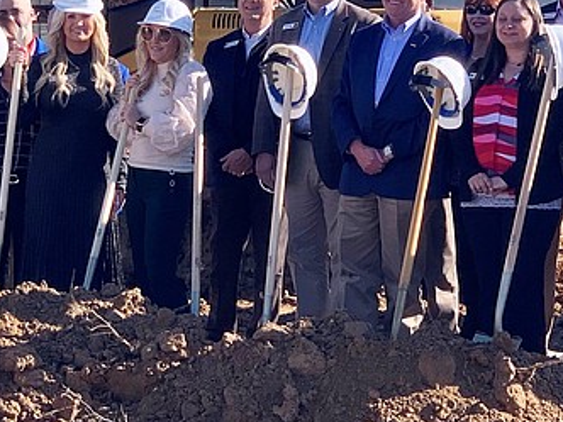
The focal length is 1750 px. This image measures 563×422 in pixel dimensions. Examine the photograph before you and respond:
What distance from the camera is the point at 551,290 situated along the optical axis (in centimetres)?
796

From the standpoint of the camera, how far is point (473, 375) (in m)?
7.06

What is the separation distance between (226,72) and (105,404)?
1713 millimetres

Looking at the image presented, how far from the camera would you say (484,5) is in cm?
842

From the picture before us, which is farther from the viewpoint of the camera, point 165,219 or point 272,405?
point 165,219

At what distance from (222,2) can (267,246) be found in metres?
3.23

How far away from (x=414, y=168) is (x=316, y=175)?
680 mm

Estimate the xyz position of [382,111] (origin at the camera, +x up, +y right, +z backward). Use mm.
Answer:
(426, 430, -7438)

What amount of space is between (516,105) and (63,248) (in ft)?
7.91

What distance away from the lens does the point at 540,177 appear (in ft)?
24.1

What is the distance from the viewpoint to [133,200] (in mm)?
8366

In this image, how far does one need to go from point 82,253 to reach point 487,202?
83.2 inches

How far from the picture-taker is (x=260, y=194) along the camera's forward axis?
8.00 m

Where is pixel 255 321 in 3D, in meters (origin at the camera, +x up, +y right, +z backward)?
(-0.52, -0.12, -8.26)

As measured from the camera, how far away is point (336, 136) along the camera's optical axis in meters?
7.61

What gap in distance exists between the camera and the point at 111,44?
11505 mm

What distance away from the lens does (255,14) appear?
313 inches

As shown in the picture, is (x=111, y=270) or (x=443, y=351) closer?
(x=443, y=351)

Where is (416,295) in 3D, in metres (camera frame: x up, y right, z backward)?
(-0.40, 0.63, -8.24)

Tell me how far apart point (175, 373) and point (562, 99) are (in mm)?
1967

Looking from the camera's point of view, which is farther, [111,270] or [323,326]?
[111,270]
